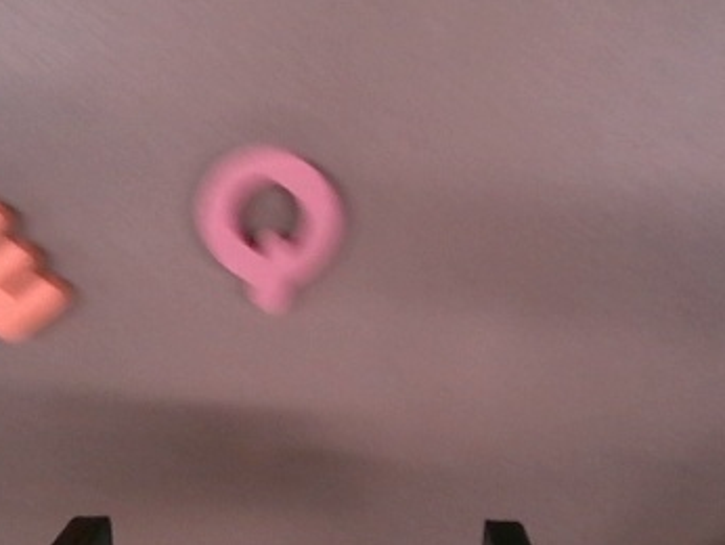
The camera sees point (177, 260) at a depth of 20.7 centimeters.
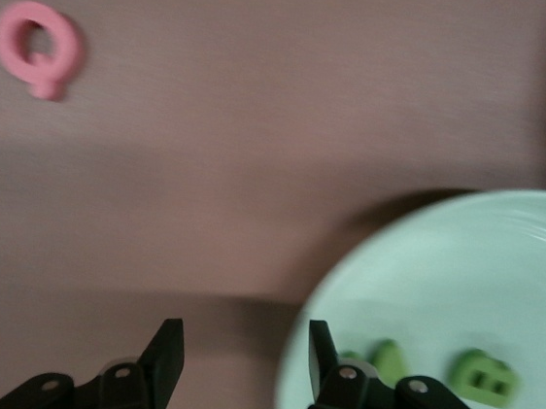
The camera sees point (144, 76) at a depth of 17.0 centimeters.
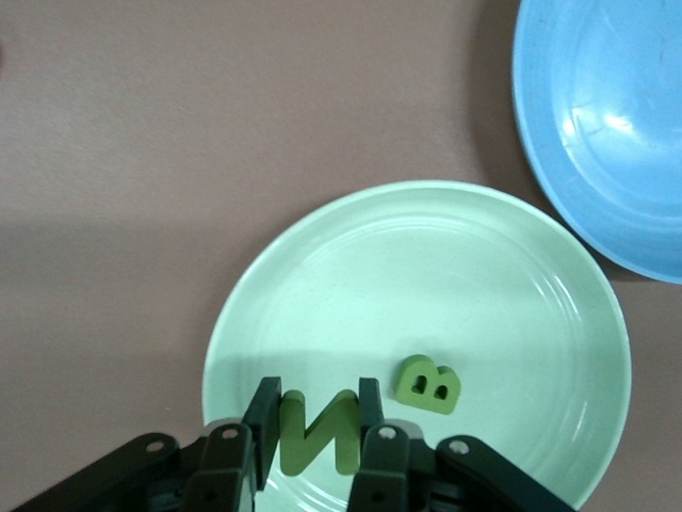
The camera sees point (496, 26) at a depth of 19.2 centimeters.
